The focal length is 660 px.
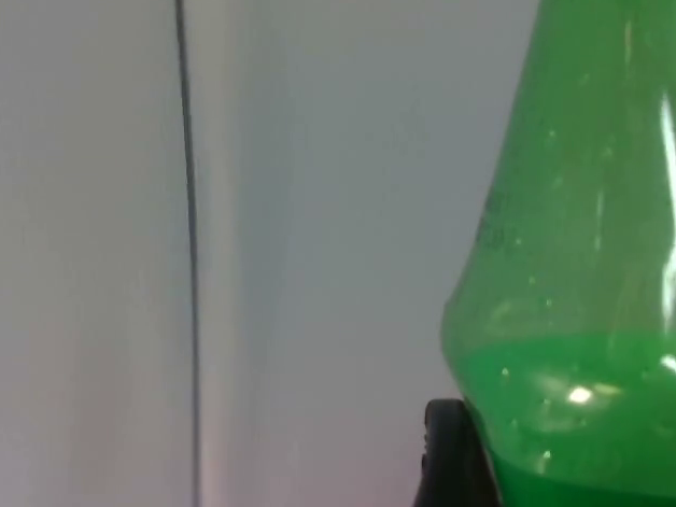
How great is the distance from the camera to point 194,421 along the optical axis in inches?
14.18

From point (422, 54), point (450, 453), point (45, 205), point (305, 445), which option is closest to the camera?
point (450, 453)

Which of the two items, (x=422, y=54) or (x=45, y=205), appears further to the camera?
(x=422, y=54)

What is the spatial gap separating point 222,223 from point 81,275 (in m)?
0.07

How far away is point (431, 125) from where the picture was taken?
1.143 ft

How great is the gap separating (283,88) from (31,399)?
195mm

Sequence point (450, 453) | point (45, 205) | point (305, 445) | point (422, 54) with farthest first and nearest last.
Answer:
point (305, 445), point (422, 54), point (45, 205), point (450, 453)

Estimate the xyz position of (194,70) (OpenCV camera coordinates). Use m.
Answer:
(-0.067, -0.085, 0.311)

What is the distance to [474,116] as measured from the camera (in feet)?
1.17

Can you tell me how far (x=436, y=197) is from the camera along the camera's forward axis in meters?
0.37

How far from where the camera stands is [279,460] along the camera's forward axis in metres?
0.40

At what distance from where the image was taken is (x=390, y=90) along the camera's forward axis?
1.089 ft

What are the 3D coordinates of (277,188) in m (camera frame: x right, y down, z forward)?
(-0.030, -0.032, 0.327)

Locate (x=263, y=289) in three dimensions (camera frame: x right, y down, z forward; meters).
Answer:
(-0.039, 0.019, 0.345)

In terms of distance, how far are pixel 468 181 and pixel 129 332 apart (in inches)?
7.82

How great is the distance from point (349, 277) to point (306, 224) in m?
0.04

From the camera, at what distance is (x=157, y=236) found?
32.2 cm

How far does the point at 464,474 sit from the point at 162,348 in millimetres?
277

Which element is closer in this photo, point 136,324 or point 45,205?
point 45,205

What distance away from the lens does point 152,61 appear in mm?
297

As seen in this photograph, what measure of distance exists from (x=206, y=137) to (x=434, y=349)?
19.3 cm

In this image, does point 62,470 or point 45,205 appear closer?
point 45,205

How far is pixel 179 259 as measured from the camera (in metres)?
0.33
